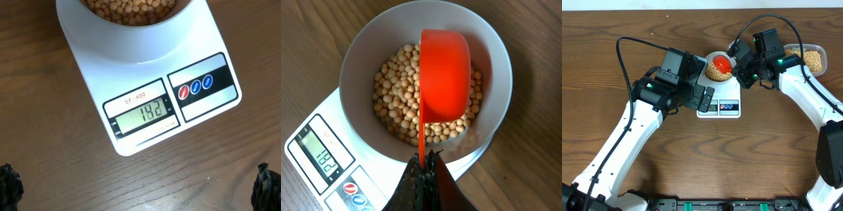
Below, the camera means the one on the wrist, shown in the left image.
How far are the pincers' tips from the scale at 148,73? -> It's 6.7 inches.
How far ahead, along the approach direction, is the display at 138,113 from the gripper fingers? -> Estimated 6.0 inches.
